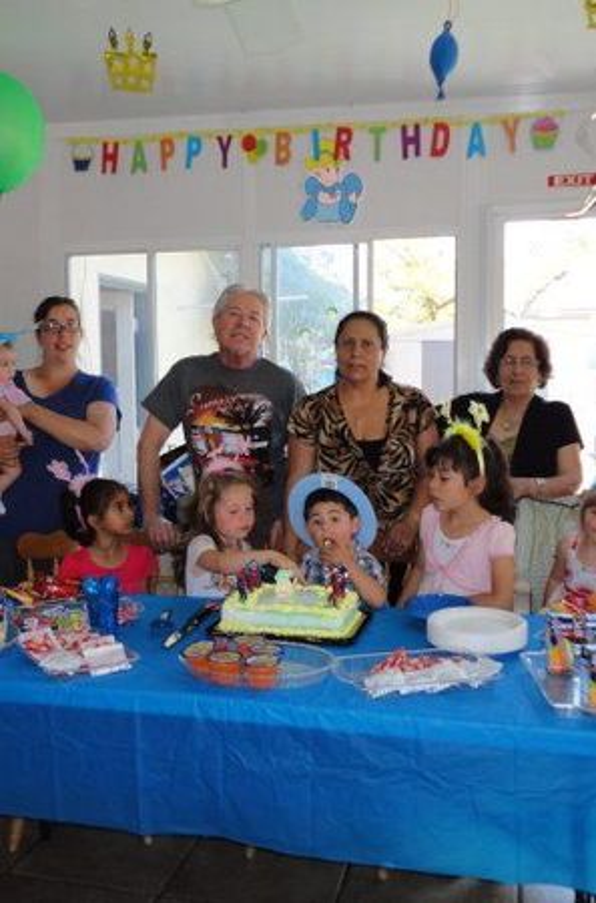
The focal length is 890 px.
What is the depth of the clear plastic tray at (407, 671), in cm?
156.4
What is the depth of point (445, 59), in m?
2.68
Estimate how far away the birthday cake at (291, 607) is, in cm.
178.7
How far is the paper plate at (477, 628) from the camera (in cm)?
170.2
